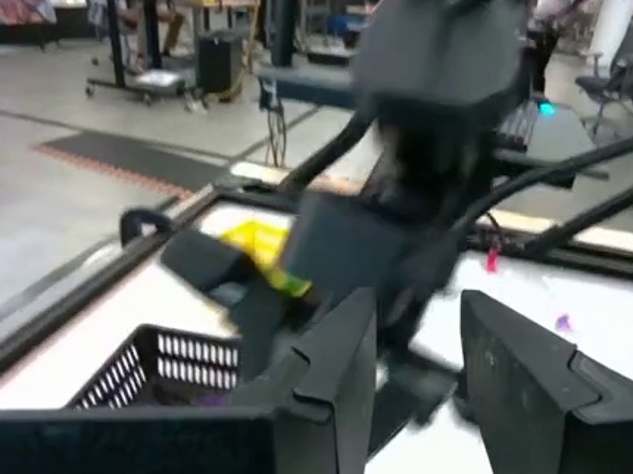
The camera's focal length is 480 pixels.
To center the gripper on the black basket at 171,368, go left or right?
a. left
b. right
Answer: a. left
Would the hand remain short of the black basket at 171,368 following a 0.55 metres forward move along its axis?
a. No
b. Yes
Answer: a. No
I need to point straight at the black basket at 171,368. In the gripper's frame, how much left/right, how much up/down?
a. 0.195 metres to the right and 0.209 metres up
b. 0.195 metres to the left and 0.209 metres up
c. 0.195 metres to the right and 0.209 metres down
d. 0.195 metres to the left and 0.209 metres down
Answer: d. 0.195 metres to the left and 0.209 metres down
